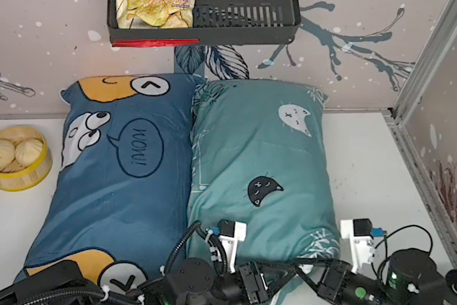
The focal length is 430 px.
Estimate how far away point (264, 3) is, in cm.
97.3
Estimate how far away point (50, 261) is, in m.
0.84
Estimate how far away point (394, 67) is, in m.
1.17
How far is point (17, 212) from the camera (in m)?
1.05
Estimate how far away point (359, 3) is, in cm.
103.1
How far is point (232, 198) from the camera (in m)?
0.88
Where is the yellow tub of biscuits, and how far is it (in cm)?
(14, 158), 108.6 cm
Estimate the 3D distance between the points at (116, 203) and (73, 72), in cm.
45.6
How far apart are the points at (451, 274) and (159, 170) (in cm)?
58.5
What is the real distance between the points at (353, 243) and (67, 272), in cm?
46.0
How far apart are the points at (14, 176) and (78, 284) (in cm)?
60.9
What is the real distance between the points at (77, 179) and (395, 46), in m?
0.86
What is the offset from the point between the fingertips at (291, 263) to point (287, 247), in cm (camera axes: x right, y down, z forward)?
0.6, -1.7, 4.6
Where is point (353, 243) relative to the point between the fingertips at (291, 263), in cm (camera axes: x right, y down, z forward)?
8.7, -4.6, -5.0
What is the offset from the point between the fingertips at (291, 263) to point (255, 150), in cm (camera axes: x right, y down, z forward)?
-2.9, -19.7, 16.9
